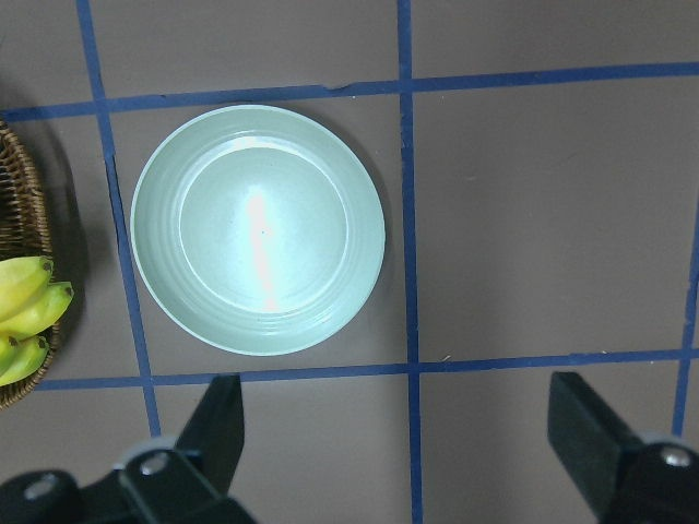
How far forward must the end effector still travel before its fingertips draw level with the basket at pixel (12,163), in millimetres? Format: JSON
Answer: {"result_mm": 251}
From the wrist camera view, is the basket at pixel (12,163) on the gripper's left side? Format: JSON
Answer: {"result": true}
